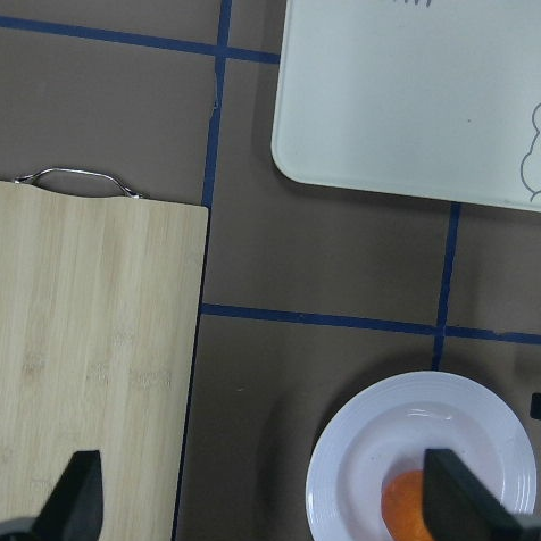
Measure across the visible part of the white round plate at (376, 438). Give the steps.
Actual size ≈ 21.2 cm
Edges: (307, 480), (524, 430)
Size in pixels = √((524 - 307)² + (480 - 430)²) = 223 px
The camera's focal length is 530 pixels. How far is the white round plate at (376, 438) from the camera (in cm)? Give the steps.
Depth = focal length × actual size / size in pixels = 530 × 21.2 / 223 = 50.4 cm
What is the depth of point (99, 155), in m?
0.486
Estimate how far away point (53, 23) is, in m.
0.477
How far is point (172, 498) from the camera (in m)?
0.497
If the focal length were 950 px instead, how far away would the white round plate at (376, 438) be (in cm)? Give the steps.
Depth = focal length × actual size / size in pixels = 950 × 21.2 / 223 = 90.3 cm
